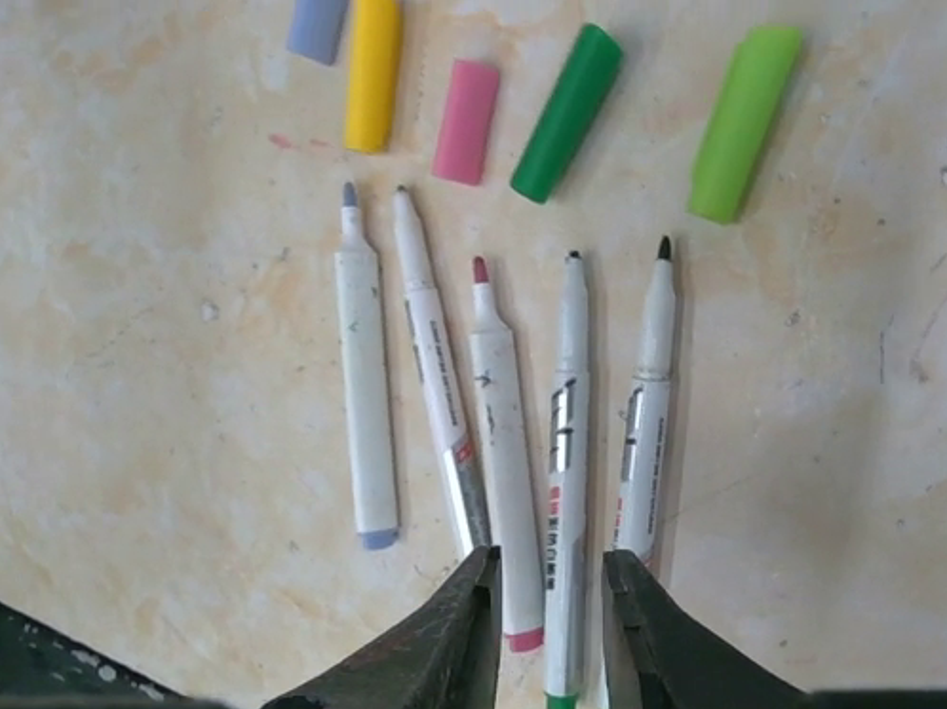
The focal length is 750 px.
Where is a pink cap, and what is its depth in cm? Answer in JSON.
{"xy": [474, 80], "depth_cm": 19.5}
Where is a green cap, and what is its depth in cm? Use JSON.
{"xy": [761, 63], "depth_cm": 16.0}
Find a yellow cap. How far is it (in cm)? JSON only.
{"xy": [369, 86], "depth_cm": 20.5}
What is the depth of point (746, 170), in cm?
16.8
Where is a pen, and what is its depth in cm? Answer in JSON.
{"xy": [571, 377], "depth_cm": 19.5}
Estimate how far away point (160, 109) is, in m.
0.260
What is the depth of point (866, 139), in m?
0.162
